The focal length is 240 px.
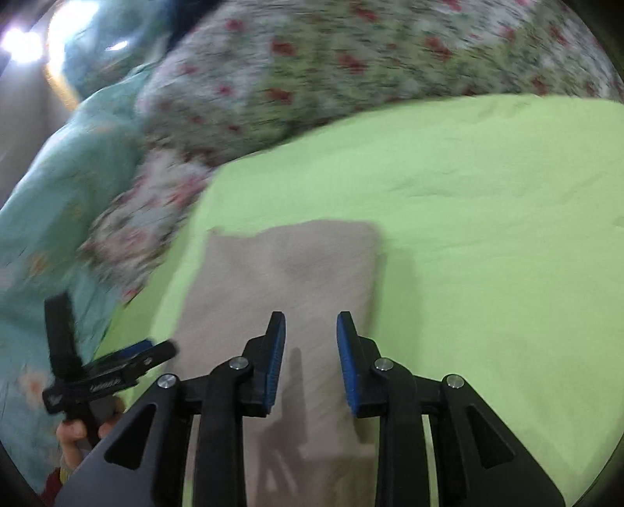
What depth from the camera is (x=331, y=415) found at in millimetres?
116

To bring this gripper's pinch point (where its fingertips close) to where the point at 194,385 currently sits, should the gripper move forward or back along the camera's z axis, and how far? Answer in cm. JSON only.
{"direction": "back", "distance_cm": 6.1}

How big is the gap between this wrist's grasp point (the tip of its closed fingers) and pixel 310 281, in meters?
0.061

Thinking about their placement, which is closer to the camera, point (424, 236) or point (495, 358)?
point (495, 358)

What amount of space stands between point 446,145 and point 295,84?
0.908 feet

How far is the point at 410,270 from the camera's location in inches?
7.80

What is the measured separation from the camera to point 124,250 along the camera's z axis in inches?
18.43

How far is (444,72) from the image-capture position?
0.246 m

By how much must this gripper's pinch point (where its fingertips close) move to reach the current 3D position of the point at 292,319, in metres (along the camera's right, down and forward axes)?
(-0.015, 0.008, 0.040)

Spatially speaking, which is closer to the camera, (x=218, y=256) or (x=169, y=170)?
(x=218, y=256)

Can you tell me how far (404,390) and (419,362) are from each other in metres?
0.108

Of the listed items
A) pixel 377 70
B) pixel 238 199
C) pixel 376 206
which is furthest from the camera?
pixel 238 199

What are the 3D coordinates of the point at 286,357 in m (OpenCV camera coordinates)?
(-0.017, 0.066, 0.150)

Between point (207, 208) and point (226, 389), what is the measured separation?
472 mm

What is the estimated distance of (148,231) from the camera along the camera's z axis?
485mm

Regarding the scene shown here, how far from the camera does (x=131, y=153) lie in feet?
1.601

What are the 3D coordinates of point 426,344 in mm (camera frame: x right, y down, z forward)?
(85, 64, 157)

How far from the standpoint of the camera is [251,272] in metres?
0.228

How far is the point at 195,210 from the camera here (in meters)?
0.508

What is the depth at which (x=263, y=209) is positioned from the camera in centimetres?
35.7

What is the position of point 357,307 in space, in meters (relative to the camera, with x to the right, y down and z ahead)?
(0.031, 0.033, 0.156)

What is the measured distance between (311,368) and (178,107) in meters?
0.601

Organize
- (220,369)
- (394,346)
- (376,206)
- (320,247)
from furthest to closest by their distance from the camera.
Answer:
(376,206), (320,247), (394,346), (220,369)

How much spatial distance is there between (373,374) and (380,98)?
41.4 centimetres

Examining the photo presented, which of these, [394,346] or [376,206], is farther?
[376,206]

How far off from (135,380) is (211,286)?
127mm

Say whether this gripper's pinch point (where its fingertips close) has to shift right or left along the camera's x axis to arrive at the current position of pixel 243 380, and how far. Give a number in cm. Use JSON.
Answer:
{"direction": "left", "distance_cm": 2.4}
